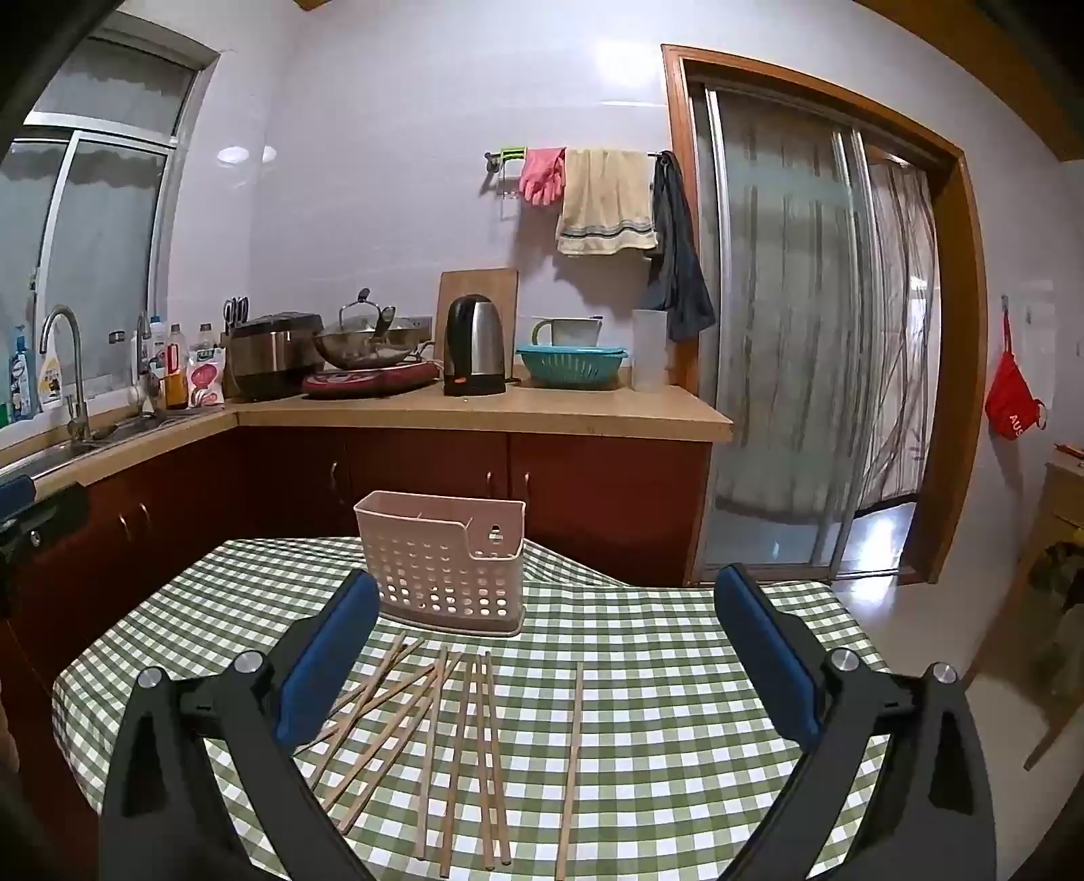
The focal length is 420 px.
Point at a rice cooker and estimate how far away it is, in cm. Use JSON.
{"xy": [272, 350], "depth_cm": 93.6}
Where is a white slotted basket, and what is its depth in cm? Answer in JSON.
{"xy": [446, 561], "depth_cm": 41.7}
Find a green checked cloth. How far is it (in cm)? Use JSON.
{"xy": [683, 757], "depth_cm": 27.3}
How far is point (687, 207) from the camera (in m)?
1.004
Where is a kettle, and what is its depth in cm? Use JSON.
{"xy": [472, 331], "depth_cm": 88.2}
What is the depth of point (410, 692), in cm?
34.9
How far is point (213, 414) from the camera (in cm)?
79.4
